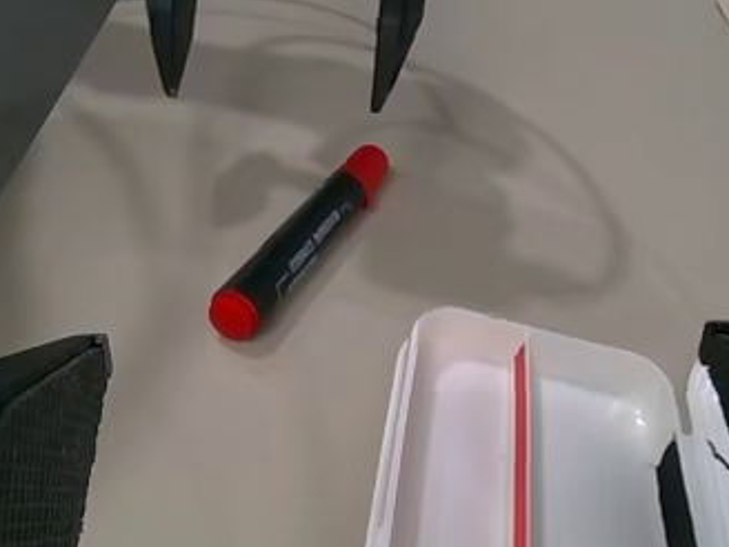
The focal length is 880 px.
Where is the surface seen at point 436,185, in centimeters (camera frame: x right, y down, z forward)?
(3.0, -3.7, 37.1)

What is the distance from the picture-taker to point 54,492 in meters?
0.082

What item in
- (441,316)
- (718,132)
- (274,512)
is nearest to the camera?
(274,512)

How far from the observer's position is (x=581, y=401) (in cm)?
29.2

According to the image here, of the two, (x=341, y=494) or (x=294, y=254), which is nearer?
(x=341, y=494)

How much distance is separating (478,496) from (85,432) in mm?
185

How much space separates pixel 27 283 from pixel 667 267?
240 millimetres

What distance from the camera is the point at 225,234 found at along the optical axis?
320 mm

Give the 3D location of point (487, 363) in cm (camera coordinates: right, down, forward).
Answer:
(4.2, 3.1, 30.1)

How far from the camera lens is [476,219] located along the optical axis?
1.169 ft

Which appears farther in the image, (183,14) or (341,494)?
(183,14)

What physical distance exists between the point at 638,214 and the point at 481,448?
0.154 meters

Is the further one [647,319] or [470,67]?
[470,67]

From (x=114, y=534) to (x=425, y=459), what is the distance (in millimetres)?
96

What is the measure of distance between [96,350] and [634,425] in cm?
22.6

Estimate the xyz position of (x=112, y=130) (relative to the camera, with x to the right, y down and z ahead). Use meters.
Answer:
(-0.105, -0.060, 0.362)

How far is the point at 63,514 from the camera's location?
85 millimetres

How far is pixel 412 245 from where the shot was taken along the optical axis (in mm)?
334

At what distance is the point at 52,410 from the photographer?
8.2cm

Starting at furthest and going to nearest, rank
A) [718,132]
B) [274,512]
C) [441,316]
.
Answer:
[718,132] → [441,316] → [274,512]

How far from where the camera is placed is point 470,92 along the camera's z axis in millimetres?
443

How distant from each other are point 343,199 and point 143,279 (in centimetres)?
8.0

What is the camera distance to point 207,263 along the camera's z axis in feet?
1.004
